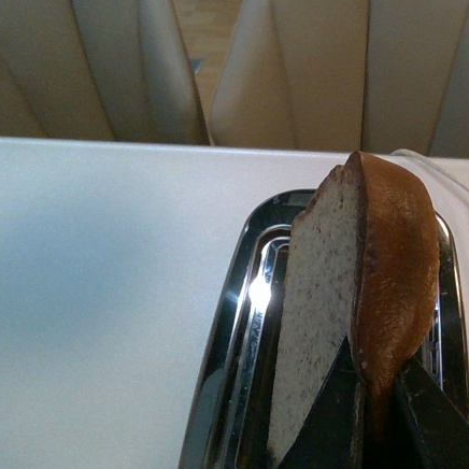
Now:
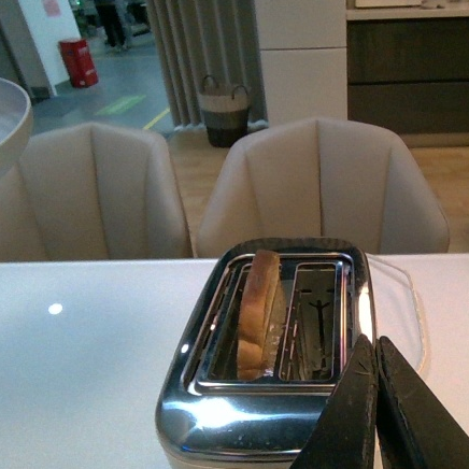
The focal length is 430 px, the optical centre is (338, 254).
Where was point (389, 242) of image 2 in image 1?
[449, 130]
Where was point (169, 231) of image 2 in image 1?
[175, 102]
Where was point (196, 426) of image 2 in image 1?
out of view
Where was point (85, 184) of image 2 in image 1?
[59, 22]
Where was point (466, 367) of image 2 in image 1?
out of view
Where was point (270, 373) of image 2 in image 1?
out of view
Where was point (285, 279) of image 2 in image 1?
hidden
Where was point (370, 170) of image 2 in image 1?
[439, 28]
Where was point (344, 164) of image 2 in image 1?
[404, 15]
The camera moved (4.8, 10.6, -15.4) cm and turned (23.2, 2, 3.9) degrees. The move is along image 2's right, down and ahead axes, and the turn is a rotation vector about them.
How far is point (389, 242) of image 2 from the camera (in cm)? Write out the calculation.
Same point in image 1: (449, 130)
Lens distortion: small
With the camera's turn undone = (449, 130) rotated by (-23.2, -2, -3.9) degrees = (427, 301)
Disparity in y = 301 - 242 = 59 px
Pixels from centre = 301 - 254 = 47 px
Depth = (focal length * move down - pixels from centre * move ahead) / disparity = (430 * 10.6 - 47 * (-15.4)) / 59 = (4558 - (-723.8)) / 59 = 5281.8 / 59 = 89.5 cm
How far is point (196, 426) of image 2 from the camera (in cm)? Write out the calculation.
Same point in image 1: out of view, so can't triangulate
Depth ≈ 26.8 cm
